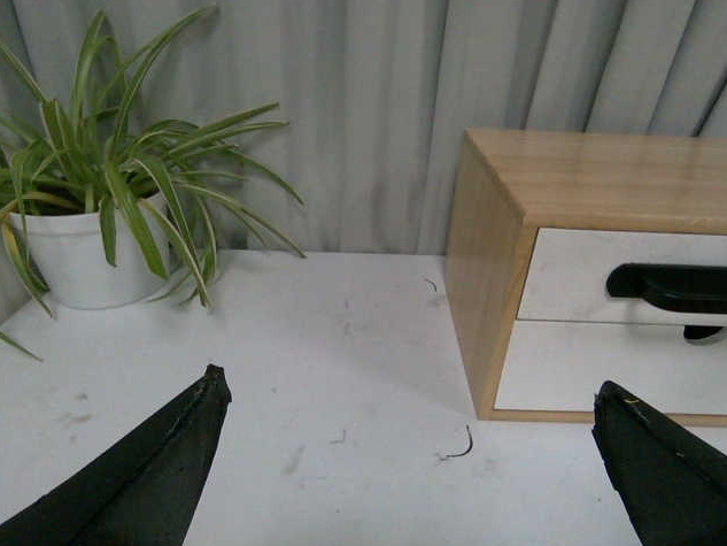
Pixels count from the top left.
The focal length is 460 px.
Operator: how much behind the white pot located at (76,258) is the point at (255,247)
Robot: 21 centimeters
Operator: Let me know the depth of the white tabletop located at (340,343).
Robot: 53 centimeters
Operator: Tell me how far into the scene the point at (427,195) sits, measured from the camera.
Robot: 65 centimeters
